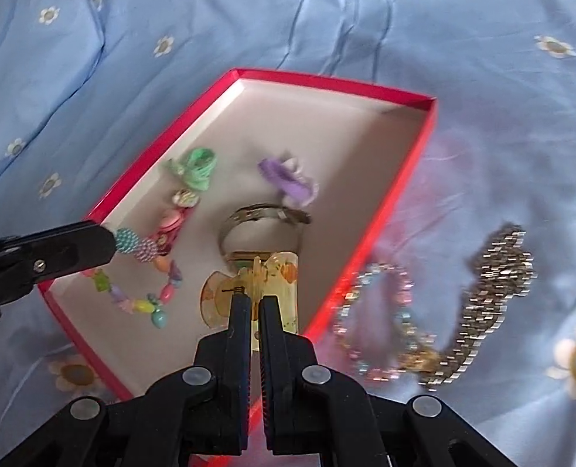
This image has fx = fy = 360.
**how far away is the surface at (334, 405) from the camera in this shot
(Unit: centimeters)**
7.0 centimeters.

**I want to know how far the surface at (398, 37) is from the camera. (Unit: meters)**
0.340 meters.

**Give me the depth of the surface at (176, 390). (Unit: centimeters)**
7.2 centimeters.

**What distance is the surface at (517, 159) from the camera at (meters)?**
0.221 meters.

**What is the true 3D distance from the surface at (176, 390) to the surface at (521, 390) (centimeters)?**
16.4 centimeters.

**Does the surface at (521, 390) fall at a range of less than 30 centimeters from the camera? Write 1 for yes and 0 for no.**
1

